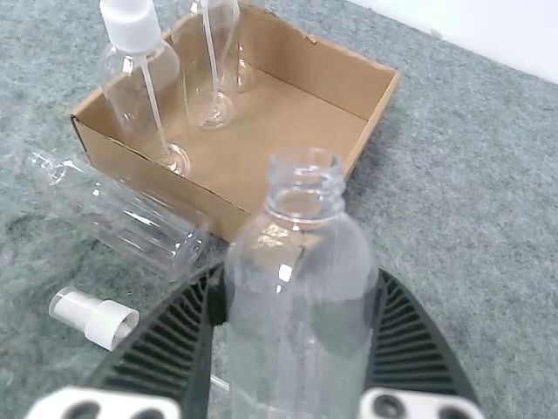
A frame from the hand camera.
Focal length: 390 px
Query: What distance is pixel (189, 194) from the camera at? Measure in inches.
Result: Estimated at 8.9 in.
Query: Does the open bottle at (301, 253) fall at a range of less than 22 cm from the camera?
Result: Yes.
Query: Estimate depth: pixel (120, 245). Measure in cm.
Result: The camera is 24.3 cm from pixel (120, 245).
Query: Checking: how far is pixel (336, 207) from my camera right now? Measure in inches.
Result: Its depth is about 4.6 in.
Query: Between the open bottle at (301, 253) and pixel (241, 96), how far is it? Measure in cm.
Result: Around 24.0 cm, point to point.
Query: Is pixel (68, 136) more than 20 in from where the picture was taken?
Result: No.
